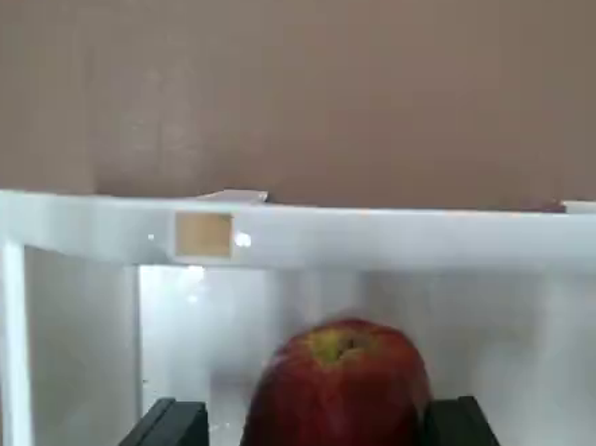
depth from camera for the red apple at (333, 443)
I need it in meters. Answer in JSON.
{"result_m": 0.124}
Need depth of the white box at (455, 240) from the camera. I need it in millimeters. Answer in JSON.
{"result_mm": 93}
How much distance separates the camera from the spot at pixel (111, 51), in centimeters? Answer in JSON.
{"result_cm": 19.7}
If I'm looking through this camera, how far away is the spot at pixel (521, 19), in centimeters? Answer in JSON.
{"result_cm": 19.8}
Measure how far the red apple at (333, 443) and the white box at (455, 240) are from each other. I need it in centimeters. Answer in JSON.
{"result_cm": 6.2}
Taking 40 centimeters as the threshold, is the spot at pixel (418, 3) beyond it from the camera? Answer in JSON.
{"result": false}
